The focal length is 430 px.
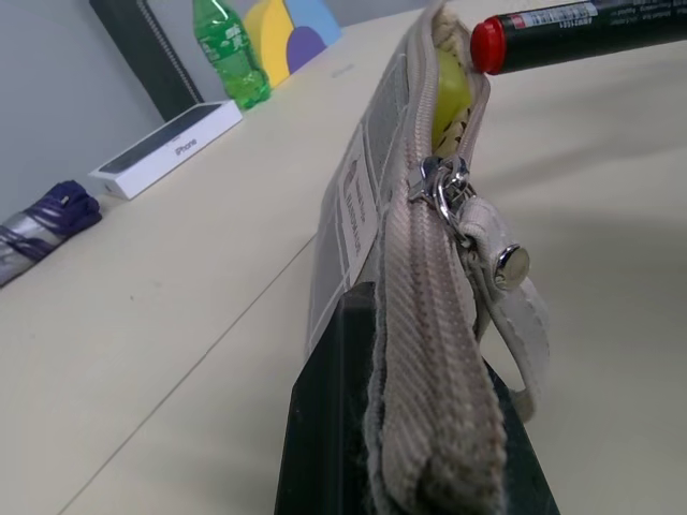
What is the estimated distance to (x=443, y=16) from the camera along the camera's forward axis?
0.14m

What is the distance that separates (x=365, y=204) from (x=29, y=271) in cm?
43.6

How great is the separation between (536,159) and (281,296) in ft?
0.55

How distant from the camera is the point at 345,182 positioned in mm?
150

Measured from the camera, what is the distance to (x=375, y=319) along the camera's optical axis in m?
0.07

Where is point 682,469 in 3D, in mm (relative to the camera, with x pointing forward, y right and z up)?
(110, 89, -56)

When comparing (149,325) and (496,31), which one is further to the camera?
(149,325)

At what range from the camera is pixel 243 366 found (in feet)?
0.68

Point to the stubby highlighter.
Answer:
(451,90)

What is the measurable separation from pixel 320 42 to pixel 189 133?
0.30 metres

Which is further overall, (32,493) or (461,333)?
(32,493)

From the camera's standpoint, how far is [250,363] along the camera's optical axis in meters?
0.21

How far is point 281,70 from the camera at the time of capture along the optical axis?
62.5 cm

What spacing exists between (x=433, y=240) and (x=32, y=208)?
19.31 inches

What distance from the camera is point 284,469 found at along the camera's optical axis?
0.06 m

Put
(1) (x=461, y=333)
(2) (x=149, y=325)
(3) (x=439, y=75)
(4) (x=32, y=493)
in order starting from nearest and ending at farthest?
(1) (x=461, y=333)
(3) (x=439, y=75)
(4) (x=32, y=493)
(2) (x=149, y=325)

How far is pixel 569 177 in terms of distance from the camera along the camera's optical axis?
0.22 meters

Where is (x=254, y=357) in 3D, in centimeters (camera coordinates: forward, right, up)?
(20.9, -4.3, -4.9)
